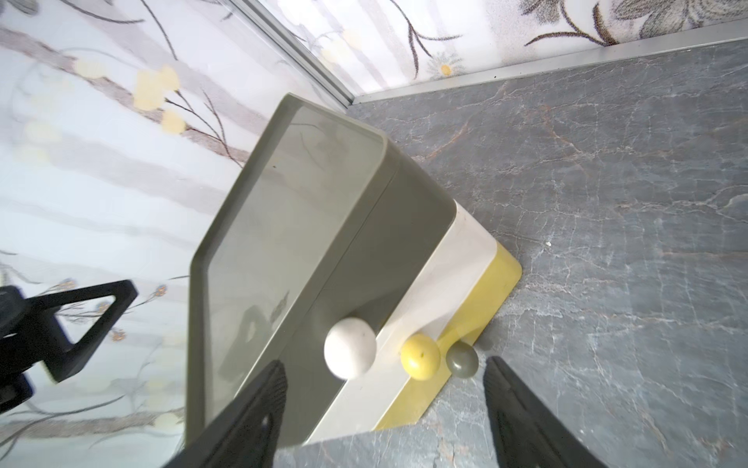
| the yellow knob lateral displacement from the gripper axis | right: 2.6 centimetres |
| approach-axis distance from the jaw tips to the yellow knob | 6.3 centimetres |
